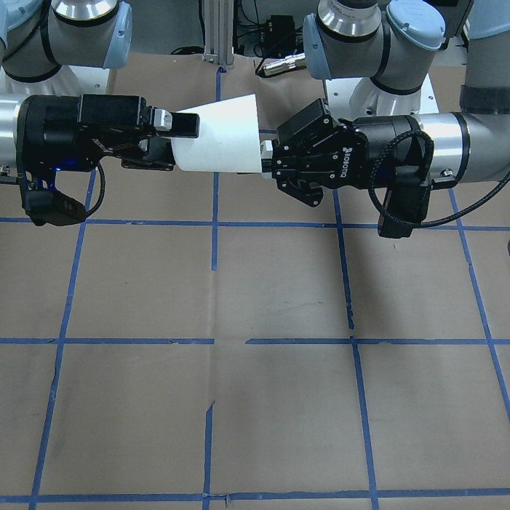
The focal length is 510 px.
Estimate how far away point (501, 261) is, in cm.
95.3
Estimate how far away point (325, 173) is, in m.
0.535
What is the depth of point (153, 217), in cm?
97.2
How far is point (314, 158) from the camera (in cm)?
52.0
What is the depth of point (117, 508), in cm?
72.0
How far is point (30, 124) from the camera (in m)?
0.504
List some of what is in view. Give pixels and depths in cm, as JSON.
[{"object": "aluminium frame post", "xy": [217, 14], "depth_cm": 109.2}]
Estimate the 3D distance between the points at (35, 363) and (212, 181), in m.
0.467
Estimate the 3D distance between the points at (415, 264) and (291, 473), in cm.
44.0
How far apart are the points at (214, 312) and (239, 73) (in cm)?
60.4
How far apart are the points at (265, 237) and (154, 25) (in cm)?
175.6
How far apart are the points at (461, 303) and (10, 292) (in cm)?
79.3
